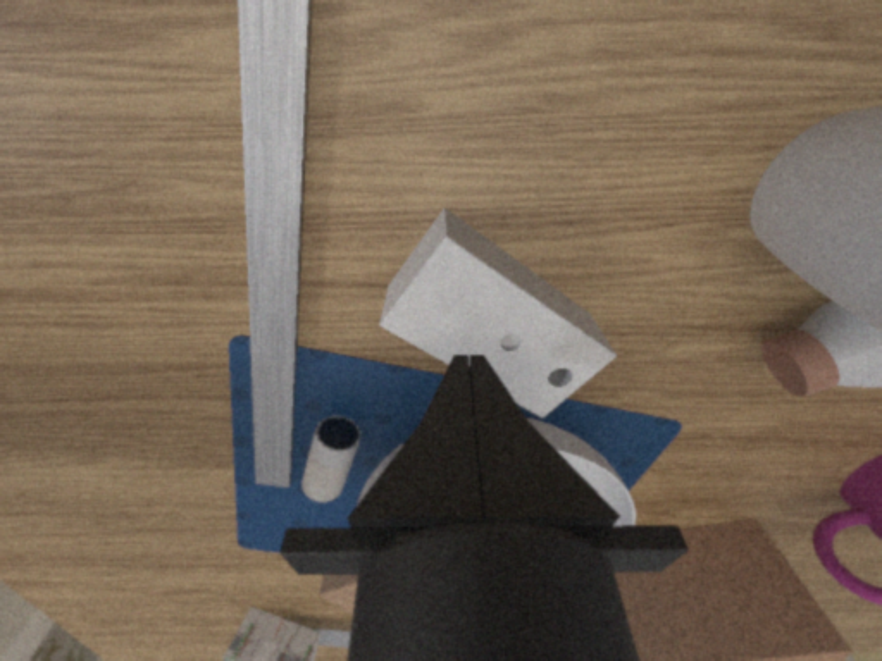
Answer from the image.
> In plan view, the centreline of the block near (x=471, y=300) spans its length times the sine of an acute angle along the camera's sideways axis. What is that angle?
53°
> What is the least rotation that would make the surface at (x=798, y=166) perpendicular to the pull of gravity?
81°
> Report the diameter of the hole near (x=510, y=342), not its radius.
0.9cm
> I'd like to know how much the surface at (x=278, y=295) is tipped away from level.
0°
